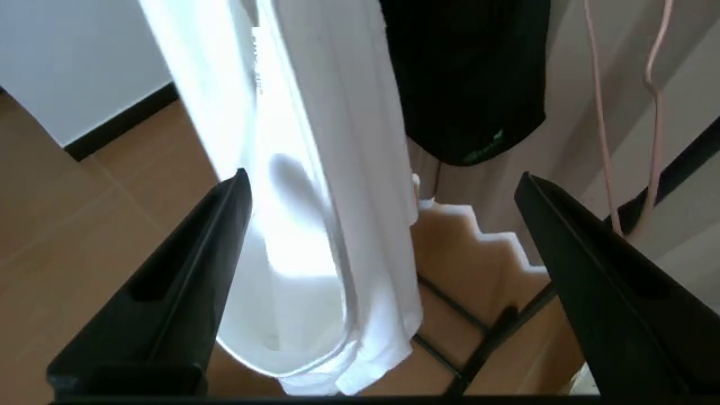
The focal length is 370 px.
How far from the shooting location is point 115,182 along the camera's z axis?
4.966 ft

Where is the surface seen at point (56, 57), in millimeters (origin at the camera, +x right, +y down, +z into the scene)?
(-1111, -541, 1332)

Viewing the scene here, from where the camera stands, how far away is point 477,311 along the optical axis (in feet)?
3.868

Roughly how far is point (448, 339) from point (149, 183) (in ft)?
4.283

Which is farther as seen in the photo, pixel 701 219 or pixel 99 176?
pixel 99 176

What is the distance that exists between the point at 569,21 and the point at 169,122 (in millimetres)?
1670

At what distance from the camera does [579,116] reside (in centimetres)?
83.9

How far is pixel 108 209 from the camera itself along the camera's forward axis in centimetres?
143.7

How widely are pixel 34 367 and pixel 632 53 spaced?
172.1 centimetres

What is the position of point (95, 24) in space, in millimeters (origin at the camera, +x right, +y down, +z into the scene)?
(-992, -680, 1361)

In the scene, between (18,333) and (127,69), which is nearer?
(18,333)

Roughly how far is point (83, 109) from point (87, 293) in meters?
0.768

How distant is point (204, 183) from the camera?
4.933ft

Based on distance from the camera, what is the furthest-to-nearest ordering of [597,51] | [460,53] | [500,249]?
1. [500,249]
2. [597,51]
3. [460,53]

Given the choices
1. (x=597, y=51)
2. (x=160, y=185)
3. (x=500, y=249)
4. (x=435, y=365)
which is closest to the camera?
(x=597, y=51)

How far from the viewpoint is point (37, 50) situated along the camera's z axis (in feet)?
4.193

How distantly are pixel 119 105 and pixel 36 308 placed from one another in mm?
872

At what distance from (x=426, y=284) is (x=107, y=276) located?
110.7cm

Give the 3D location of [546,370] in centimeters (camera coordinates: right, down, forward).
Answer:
(55.0, 48.7, 107.2)

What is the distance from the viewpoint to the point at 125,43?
1.476 m

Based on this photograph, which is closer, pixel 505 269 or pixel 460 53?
pixel 460 53

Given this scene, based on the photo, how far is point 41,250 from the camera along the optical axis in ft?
4.352

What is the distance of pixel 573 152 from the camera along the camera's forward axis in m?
0.896
